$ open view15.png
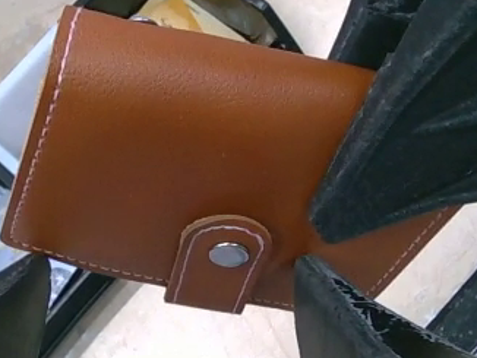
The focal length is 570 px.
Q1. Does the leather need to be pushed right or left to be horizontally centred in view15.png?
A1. right

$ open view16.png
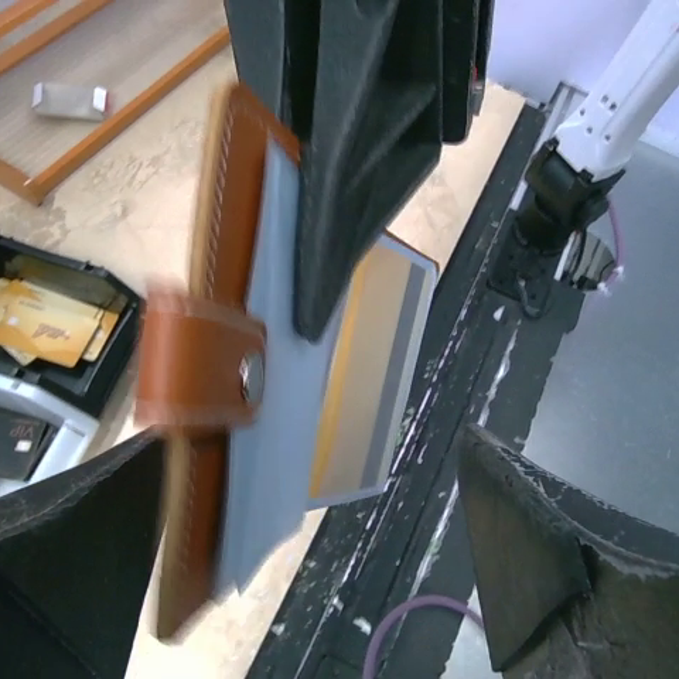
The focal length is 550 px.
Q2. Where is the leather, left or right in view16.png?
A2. left

